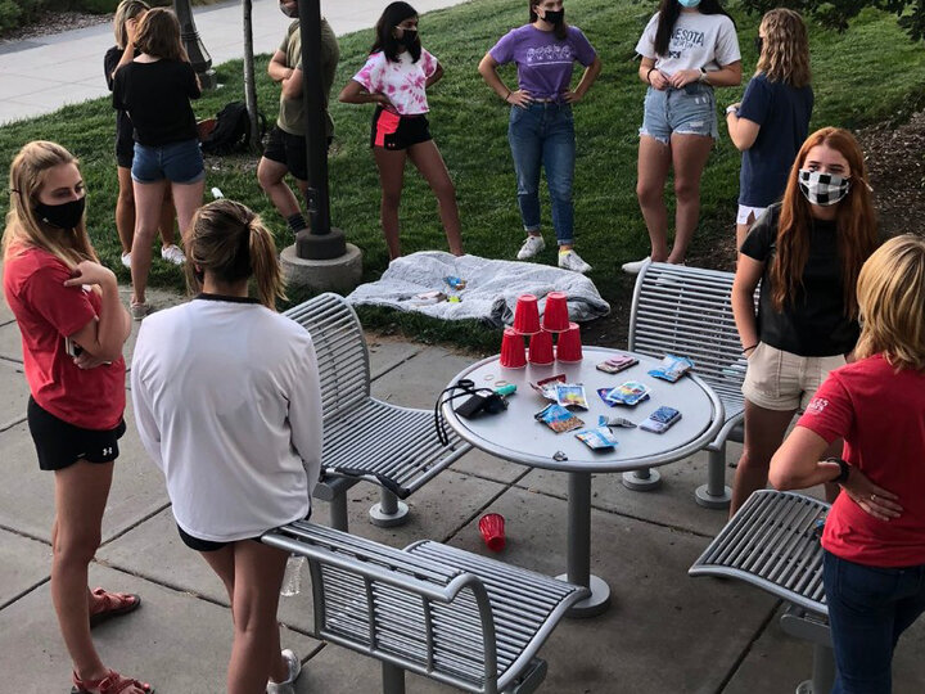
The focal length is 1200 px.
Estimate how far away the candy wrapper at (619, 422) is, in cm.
440.2
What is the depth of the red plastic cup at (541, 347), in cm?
484.8
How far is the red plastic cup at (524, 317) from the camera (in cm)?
481.6
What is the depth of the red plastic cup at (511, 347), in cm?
484.8
